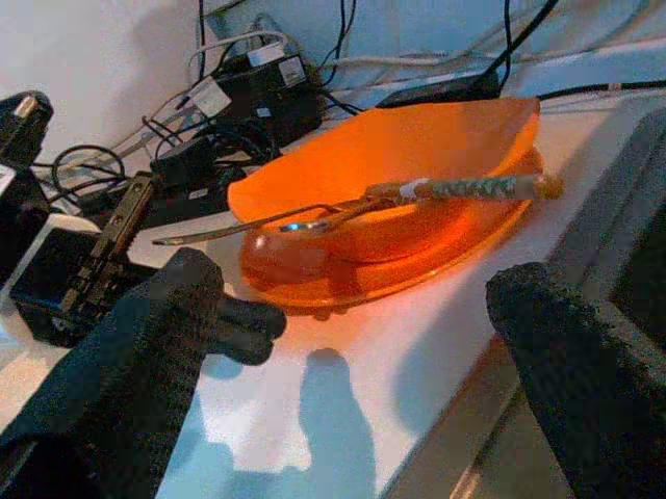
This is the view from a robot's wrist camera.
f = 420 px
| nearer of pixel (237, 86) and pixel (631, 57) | Pixel (631, 57) |
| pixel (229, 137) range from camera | 557 millimeters |
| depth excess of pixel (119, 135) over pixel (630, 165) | 374 millimeters |
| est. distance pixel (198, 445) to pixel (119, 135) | 599 millimeters |
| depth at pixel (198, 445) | 199 millimeters |
